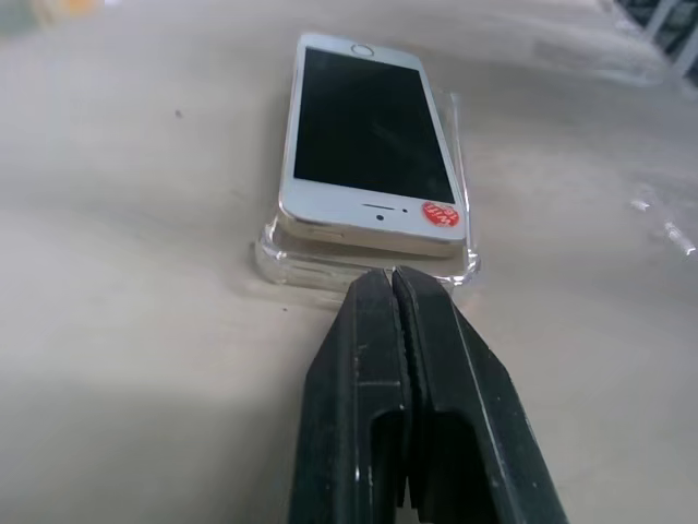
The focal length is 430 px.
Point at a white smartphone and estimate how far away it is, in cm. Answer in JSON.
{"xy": [369, 180], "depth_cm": 12.3}
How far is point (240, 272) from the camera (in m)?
0.105
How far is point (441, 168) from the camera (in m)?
0.138
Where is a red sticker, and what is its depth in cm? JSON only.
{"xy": [442, 215], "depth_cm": 11.7}
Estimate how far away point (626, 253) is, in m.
0.131
